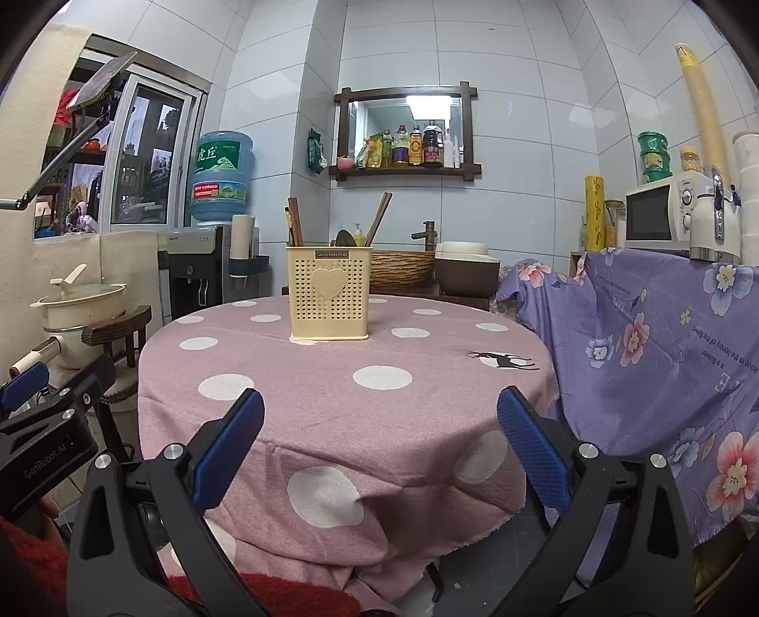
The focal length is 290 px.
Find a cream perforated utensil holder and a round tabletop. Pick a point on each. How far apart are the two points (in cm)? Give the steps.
Cream perforated utensil holder: pixel (328, 298), depth ≈ 46.8 cm
Round tabletop: pixel (427, 398), depth ≈ 29.6 cm
Gap across the image ≈ 17.4 cm
Depth gap = 46.8 - 29.6 = 17.2 cm
Straight-line distance = √(gap across the image² + depth gap²) = √(17.4² + 17.2²) = 24.5 cm
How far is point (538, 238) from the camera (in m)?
1.282
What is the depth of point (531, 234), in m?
1.287
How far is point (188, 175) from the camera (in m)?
1.055
